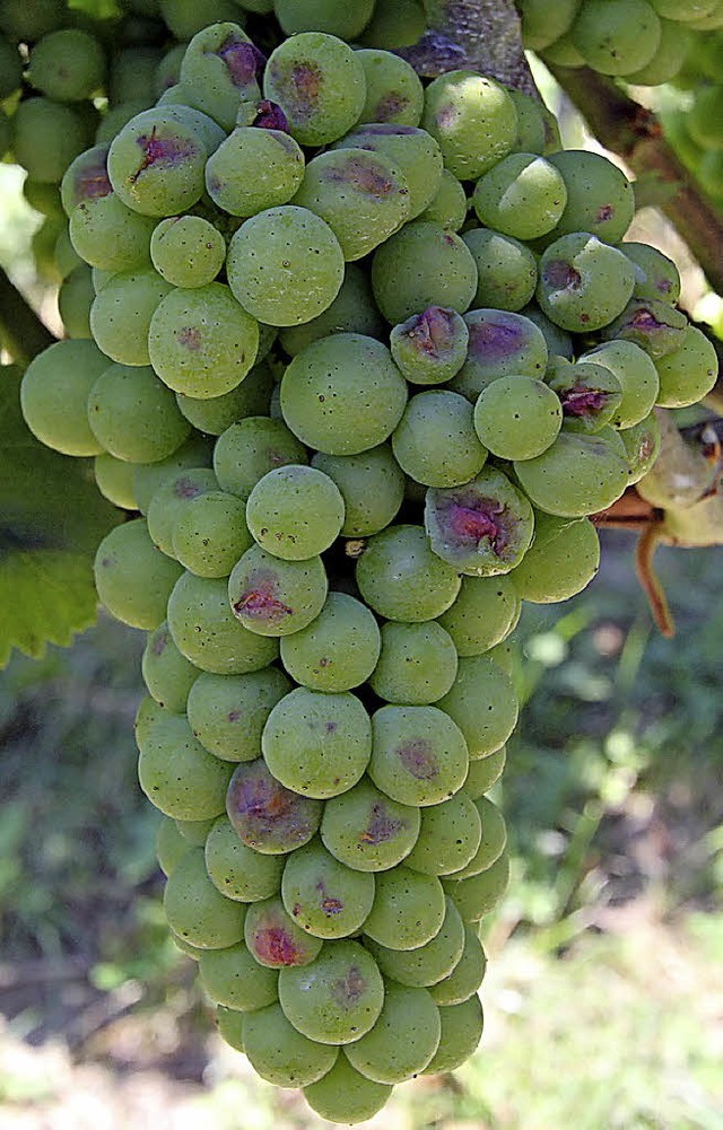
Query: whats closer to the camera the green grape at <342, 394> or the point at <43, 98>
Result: green grape at <342, 394>
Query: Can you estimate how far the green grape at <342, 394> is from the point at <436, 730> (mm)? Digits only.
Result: 42
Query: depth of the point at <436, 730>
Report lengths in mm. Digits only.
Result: 228
